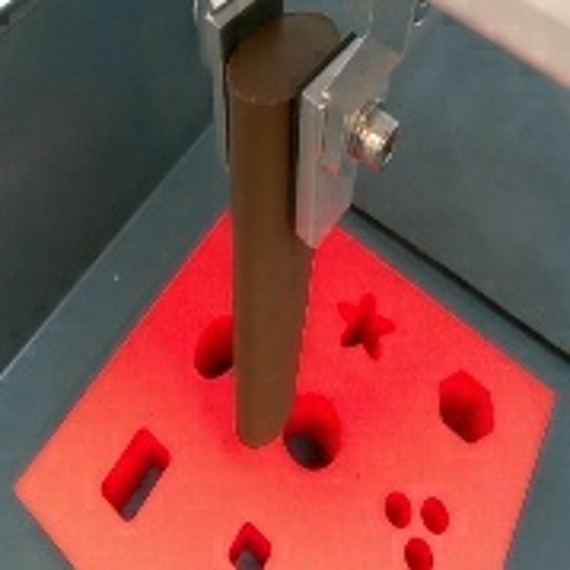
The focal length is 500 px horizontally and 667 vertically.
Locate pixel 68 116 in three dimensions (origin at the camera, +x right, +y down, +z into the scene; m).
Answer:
(-0.150, -0.088, 0.335)

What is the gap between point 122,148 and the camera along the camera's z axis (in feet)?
1.26

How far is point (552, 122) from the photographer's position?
367 millimetres

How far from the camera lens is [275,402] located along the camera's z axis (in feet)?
0.68

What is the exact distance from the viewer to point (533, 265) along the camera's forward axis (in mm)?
384

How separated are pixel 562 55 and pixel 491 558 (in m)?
0.25

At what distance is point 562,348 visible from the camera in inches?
15.15

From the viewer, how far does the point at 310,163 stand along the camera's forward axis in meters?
0.12

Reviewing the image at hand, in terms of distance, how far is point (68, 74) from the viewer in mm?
326

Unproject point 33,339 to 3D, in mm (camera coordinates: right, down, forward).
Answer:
(-185, 30, 354)

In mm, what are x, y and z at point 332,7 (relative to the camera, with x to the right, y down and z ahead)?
(40, -174, 415)

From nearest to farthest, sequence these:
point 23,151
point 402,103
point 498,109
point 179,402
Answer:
point 179,402 < point 23,151 < point 498,109 < point 402,103

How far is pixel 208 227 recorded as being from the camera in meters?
0.41

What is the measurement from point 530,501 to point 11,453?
13.60 inches

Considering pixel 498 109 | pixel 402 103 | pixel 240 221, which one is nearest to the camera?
pixel 240 221

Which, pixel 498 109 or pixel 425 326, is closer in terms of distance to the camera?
pixel 425 326

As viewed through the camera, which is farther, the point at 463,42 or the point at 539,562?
the point at 463,42

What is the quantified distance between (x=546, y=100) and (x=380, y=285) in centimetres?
16.1

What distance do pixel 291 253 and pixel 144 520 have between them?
17.1cm

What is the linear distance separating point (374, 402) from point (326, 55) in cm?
21.2

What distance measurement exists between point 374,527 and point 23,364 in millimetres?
253

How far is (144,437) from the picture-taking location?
29.1 centimetres
